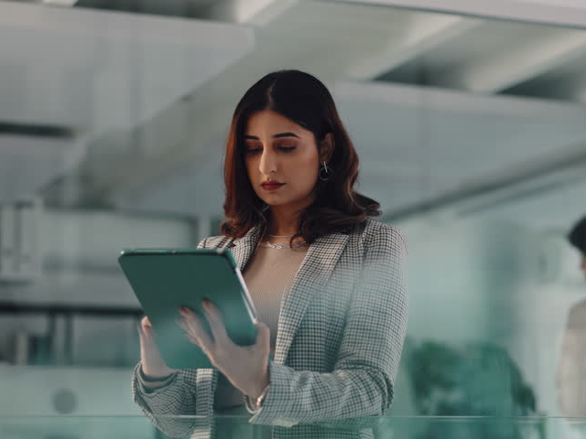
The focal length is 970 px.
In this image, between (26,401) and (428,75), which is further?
(428,75)

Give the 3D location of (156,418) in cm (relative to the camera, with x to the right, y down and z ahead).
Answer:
(-17, 24, 117)

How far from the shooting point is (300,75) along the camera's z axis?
5.06ft

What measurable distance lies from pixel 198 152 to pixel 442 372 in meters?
1.22

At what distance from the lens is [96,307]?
10.7 feet

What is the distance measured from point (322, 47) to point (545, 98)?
96cm

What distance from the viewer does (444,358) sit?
3.61m

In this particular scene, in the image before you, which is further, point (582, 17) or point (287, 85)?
point (582, 17)

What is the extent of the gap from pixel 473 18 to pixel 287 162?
255 centimetres

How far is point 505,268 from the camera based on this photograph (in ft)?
12.4

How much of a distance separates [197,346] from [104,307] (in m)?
2.02

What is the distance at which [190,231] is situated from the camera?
334 centimetres

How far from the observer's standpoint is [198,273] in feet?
4.02

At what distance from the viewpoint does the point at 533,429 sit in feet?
3.93

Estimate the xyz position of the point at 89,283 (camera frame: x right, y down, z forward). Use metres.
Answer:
(-0.69, 0.22, 3.27)

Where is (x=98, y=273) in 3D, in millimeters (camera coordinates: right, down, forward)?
(-661, 182, 3278)

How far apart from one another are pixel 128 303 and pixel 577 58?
2099mm

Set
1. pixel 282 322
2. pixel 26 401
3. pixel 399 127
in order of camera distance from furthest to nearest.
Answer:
pixel 399 127 → pixel 26 401 → pixel 282 322

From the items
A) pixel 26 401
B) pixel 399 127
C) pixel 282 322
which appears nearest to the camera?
pixel 282 322

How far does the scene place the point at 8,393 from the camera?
10.4 feet

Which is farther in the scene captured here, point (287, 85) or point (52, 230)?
point (52, 230)

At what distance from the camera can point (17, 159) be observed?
10.5 feet

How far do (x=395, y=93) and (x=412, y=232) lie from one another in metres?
0.54
